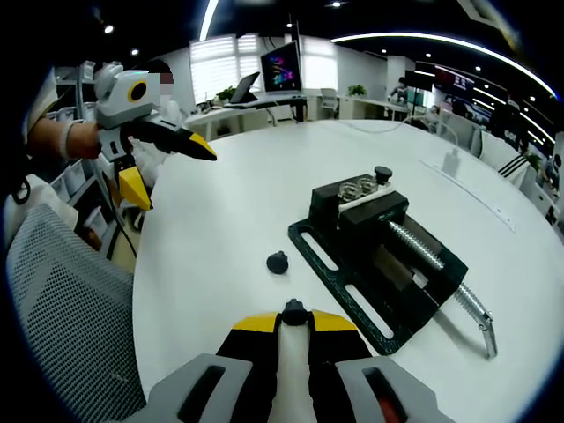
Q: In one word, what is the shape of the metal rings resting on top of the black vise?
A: Circular
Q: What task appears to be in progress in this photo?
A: A gripper appears to be handling small dark parts beside a black vise on a white table.
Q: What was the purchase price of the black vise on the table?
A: The price of the vise cannot be determined from the photo.
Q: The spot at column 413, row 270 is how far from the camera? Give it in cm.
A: 12.5 cm
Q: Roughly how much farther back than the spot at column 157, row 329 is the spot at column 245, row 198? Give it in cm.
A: 13.9 cm
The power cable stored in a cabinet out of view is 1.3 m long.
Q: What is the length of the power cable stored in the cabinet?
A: 1.3 m
